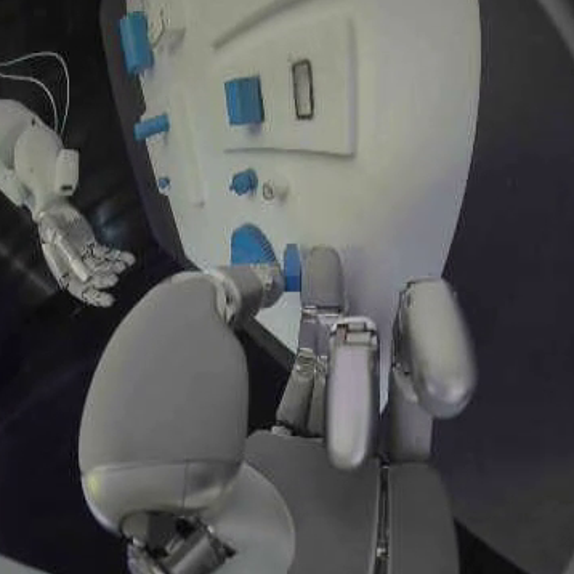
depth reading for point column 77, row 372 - 0.67 m
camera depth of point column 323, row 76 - 0.09 m
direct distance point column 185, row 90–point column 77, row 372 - 1.11 m
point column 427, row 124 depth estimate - 0.07 m
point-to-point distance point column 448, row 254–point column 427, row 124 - 0.05 m
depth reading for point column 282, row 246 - 0.18 m
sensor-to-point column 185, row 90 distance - 0.17 m
